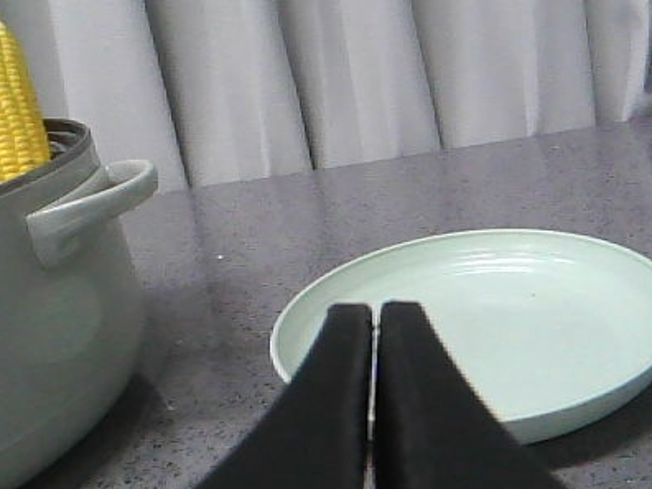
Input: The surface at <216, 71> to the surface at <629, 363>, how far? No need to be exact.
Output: About 21 inches, straight-line.
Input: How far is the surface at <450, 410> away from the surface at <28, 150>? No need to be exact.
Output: I get 15 inches.
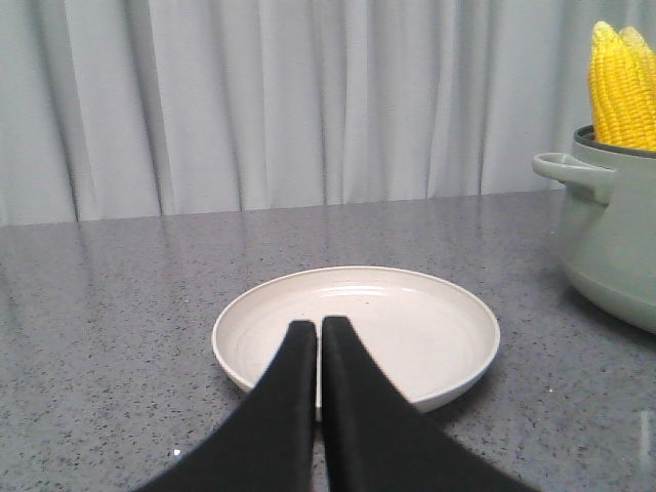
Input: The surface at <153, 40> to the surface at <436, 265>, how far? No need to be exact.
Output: About 20 inches, straight-line.
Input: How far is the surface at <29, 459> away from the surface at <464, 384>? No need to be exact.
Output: I get 10 inches.
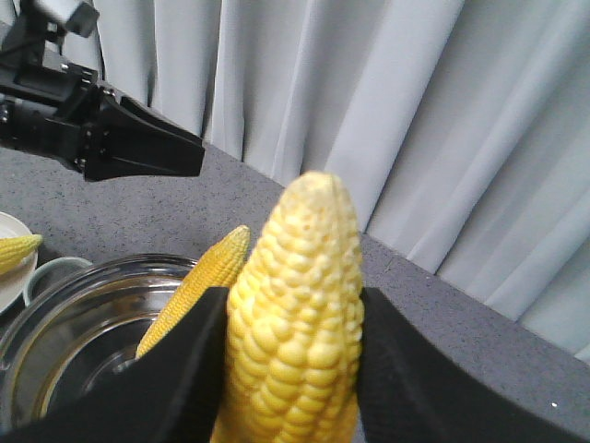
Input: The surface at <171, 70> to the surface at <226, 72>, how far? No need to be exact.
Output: About 5 inches, straight-line.
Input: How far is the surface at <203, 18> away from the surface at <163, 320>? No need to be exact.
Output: I get 19 inches.
